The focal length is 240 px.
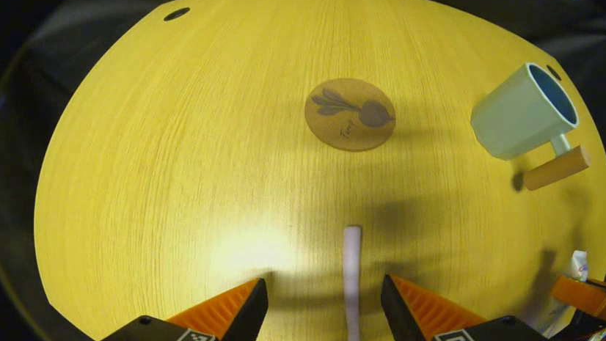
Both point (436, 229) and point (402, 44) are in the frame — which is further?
point (402, 44)

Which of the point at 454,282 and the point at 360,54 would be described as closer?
the point at 454,282

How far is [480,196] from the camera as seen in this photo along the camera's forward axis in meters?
0.17

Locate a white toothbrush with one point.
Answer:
(352, 301)

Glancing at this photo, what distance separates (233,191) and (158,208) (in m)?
0.07

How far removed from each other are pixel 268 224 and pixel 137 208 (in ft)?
0.42

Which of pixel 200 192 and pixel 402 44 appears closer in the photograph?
pixel 200 192

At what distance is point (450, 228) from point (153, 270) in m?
0.26

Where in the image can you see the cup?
(521, 113)

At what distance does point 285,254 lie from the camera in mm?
161

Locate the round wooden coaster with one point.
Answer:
(350,114)

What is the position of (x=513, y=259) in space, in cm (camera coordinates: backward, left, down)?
(-14.9, -21.0, 9.8)

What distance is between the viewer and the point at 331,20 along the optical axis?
0.768 ft

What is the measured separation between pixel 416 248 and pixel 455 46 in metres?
0.30

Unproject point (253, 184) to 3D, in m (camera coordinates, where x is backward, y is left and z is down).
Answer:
(-0.173, 0.037, 0.011)

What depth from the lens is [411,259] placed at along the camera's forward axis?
0.16 metres

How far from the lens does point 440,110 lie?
192mm

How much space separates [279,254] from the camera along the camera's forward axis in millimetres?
161

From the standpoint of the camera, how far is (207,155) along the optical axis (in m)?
0.18

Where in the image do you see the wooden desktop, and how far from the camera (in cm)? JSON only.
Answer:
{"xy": [166, 160], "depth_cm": 18.2}

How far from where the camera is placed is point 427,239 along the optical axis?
160 millimetres
